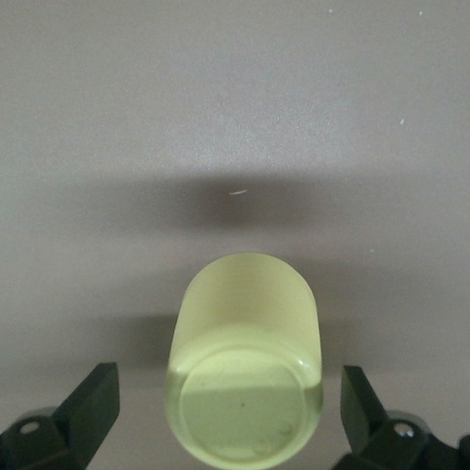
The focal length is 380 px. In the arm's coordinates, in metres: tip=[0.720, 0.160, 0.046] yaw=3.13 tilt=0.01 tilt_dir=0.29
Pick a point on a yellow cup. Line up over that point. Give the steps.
Yellow cup: at (244, 377)
Spot straight below the gripper: (234, 374)
Error right in the picture ≈ 0.007 m
Error up in the picture ≈ 0.018 m
Picture right, in the arm's axes = (cos(yaw), sin(yaw)) = (cos(3.13), sin(3.13)) = (-1.000, 0.012)
Picture up, in the arm's axes = (-sin(yaw), cos(yaw)) = (-0.012, -1.000)
Move = error right · picture right + error up · picture up = 0.007 · (-1.000, 0.012) + 0.018 · (-0.012, -1.000) = (-0.007, -0.018) m
Goal = tip + move = (0.720, 0.160) + (-0.007, -0.018) = (0.713, 0.142) m
Length of the move = √((-0.007)² + (-0.018)²) = 0.019 m
Already lined up (within 0.02 m)? 0.019 < 0.02, so yes
